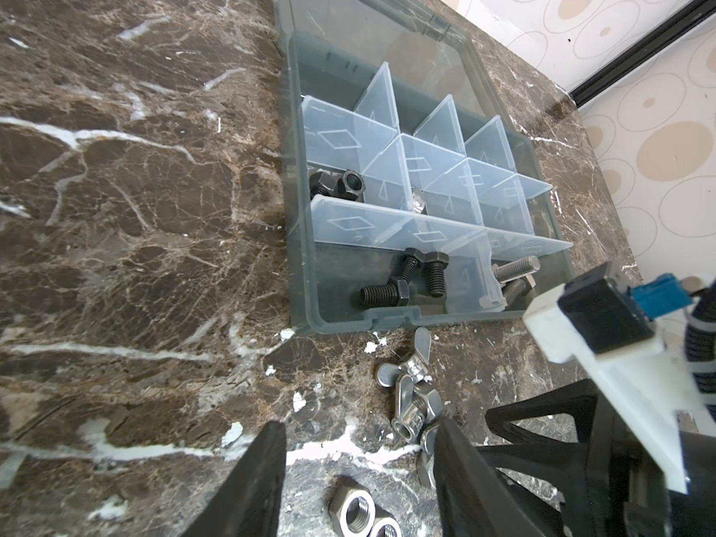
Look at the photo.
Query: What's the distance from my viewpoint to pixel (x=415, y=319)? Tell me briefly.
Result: Pixel (x=415, y=319) lies at roughly 0.190m from the camera.
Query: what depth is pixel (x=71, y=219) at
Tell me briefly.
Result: Pixel (x=71, y=219) appears at a camera distance of 0.156m.
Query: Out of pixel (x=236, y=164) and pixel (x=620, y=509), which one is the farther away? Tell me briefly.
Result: Of pixel (x=236, y=164) and pixel (x=620, y=509), the more distant from the viewpoint is pixel (x=236, y=164).
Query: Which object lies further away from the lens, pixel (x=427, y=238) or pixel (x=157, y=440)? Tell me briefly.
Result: Of the pair pixel (x=427, y=238) and pixel (x=157, y=440), the one farther out is pixel (x=427, y=238).
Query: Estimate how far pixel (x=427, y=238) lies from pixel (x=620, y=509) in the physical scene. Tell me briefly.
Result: The Euclidean distance from pixel (x=620, y=509) to pixel (x=427, y=238) measures 0.175m.
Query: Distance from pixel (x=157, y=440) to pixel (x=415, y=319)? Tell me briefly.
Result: The segment joining pixel (x=415, y=319) and pixel (x=157, y=440) has a length of 0.150m.
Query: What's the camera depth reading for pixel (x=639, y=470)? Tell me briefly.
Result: The distance from the camera to pixel (x=639, y=470) is 0.140m.
